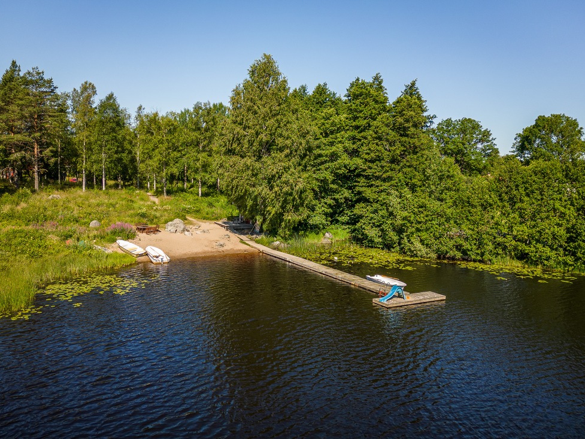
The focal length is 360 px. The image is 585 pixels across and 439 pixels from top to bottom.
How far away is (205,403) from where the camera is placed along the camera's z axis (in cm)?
1260

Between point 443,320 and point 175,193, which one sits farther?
point 175,193

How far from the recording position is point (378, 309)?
2249 cm

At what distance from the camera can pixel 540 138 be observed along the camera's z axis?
75.6 m

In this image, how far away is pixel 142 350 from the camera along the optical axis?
16.6m

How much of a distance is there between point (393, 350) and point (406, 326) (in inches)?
128

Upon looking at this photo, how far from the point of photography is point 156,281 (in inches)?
1106

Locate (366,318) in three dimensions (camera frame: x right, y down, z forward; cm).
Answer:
(433, 580, 2096)

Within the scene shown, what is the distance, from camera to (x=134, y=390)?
43.6 feet

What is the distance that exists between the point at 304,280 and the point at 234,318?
969cm

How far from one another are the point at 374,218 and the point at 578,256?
757 inches

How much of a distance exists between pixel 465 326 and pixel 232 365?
12.9 metres

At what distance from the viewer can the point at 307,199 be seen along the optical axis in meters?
44.3

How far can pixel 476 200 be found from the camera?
3678cm

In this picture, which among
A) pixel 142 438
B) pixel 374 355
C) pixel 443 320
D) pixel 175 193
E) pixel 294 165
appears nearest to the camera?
pixel 142 438

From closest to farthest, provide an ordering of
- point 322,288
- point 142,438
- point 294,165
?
point 142,438
point 322,288
point 294,165

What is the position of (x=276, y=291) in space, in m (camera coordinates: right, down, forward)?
(-1.15, 5.26, 26.19)

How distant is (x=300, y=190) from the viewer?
43.0m

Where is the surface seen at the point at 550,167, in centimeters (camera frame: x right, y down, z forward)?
(2369, -474, 3328)

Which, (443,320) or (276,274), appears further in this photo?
(276,274)

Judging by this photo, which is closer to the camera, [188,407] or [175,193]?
[188,407]

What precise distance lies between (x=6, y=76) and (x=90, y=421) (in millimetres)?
76700

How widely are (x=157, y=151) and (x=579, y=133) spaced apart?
275ft
